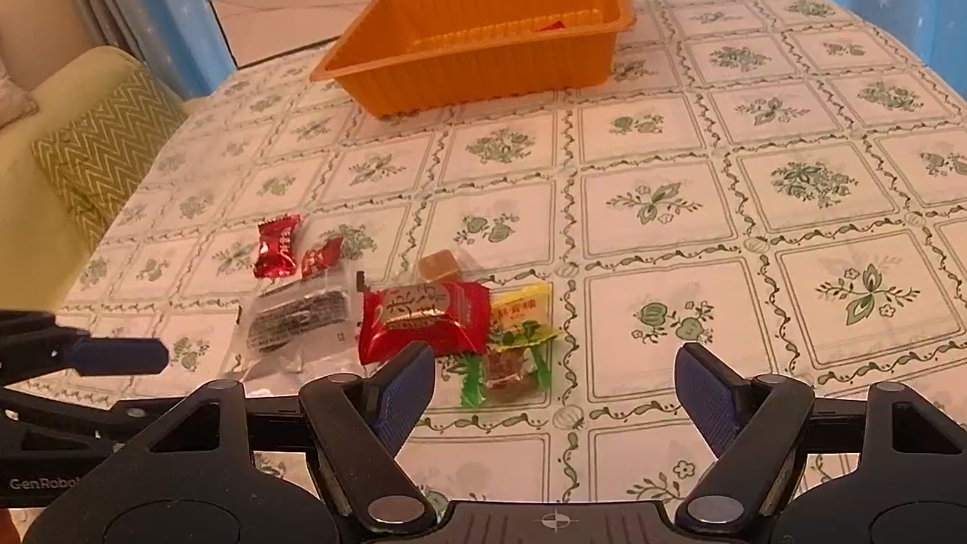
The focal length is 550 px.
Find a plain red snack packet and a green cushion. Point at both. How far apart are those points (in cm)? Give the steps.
Plain red snack packet: pixel (448, 314), depth ≈ 24.7 cm
Green cushion: pixel (97, 160), depth ≈ 94.4 cm
Offset across the image ≈ 104.8 cm
Depth offset = 94.4 − 24.7 = 69.7 cm
Distance = √(offset across the image² + depth offset²) = √(104.8² + 69.7²) = 125.9 cm
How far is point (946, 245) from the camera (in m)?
0.246
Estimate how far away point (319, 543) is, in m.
0.048
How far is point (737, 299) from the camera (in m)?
0.255
